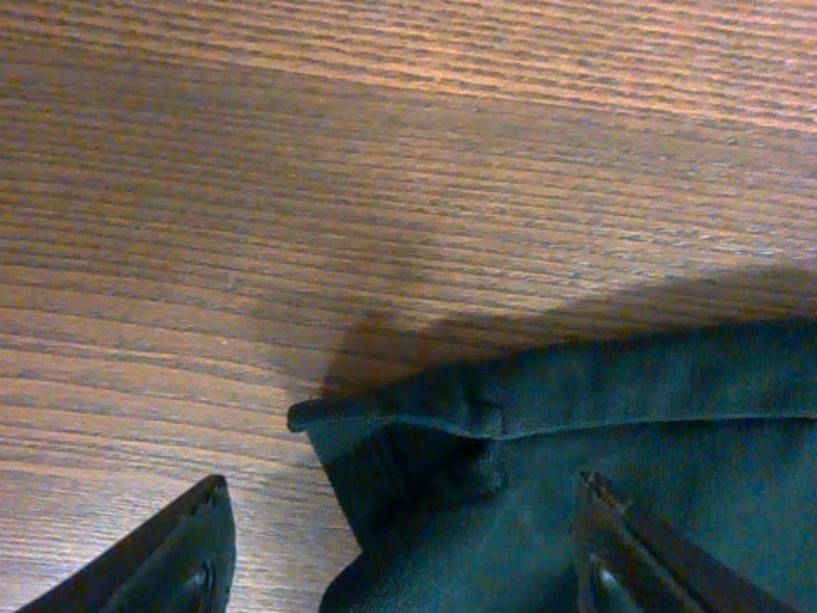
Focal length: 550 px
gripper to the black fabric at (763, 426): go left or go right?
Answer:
right
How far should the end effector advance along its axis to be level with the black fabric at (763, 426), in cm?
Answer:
3.6
